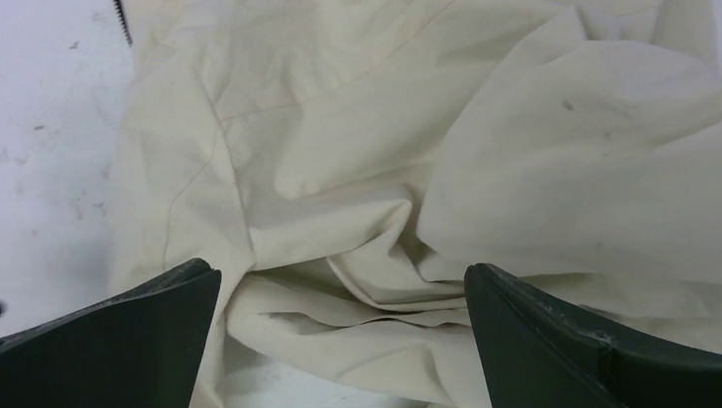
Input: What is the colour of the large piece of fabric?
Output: The fabric is cream.
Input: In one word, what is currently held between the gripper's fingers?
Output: Nothing
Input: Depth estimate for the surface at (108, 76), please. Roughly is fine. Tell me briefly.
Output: Roughly 41 centimeters.
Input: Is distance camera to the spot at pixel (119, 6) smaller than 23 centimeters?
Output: No
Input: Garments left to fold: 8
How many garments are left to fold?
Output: 8 garments
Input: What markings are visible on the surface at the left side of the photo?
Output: Small dark specks
